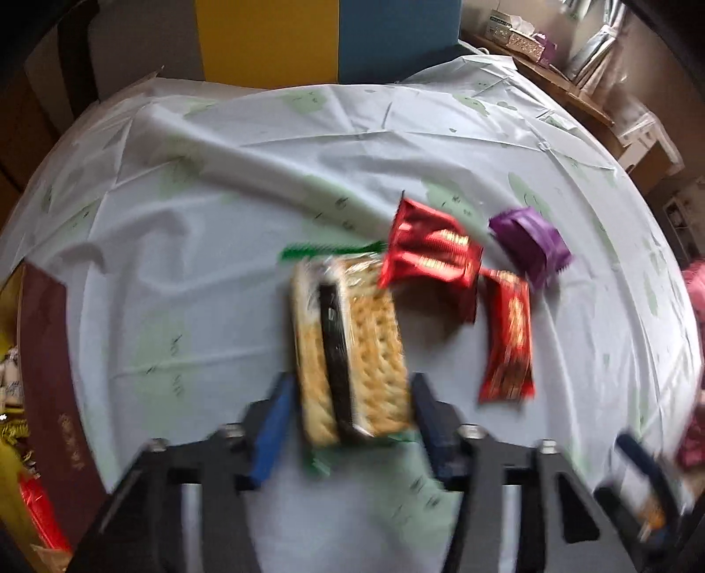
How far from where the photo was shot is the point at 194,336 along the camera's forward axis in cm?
13.2

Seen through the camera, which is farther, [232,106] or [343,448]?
[232,106]

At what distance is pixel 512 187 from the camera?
203 mm

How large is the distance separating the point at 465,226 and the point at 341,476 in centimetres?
17.7

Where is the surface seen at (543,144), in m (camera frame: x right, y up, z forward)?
(0.259, 0.220, 0.243)

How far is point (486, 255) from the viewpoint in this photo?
169mm

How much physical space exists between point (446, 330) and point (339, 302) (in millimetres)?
66

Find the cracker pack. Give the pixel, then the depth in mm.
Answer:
(347, 352), 117 mm

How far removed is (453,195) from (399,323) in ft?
0.384

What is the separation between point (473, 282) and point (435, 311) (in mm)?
28

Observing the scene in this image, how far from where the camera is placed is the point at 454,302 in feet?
0.500

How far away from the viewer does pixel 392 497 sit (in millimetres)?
112

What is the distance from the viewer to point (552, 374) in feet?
0.464

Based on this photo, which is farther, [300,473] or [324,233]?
[324,233]

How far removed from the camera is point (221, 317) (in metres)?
0.138

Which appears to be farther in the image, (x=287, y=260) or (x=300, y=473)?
(x=287, y=260)

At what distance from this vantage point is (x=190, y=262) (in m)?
0.147

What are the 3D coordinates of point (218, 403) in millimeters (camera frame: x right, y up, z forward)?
(-68, -49, 122)
